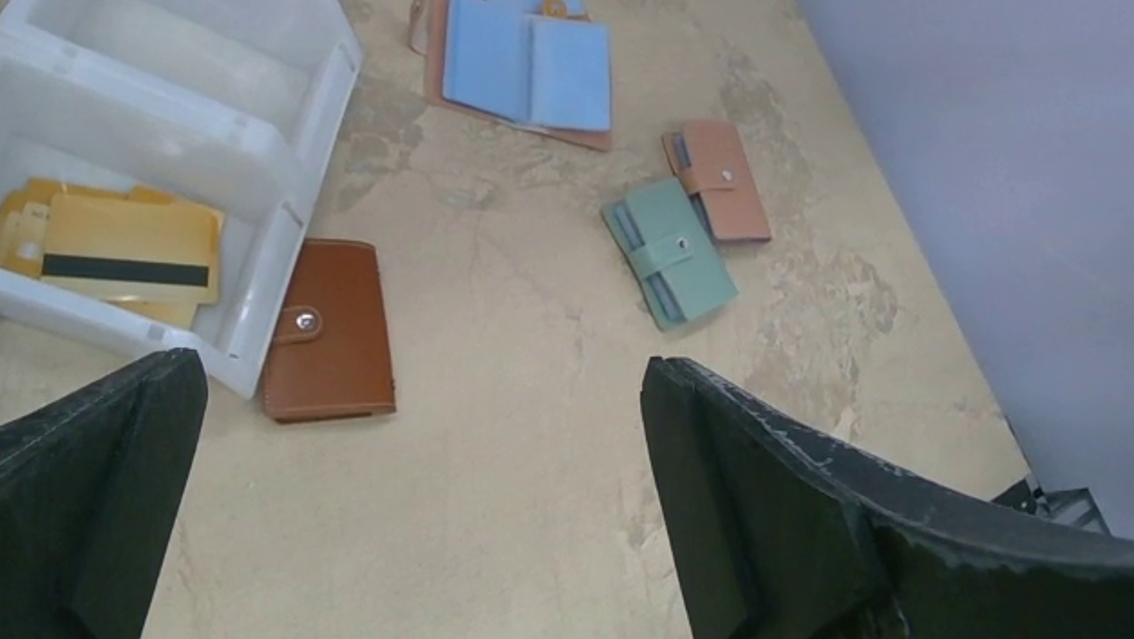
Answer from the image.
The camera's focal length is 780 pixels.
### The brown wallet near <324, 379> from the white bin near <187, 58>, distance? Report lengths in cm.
22.5 cm

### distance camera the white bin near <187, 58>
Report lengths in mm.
500 mm

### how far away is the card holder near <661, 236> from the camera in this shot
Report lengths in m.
0.584 m

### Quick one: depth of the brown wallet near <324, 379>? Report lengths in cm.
44.5 cm

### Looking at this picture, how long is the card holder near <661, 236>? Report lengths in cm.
10.5 cm

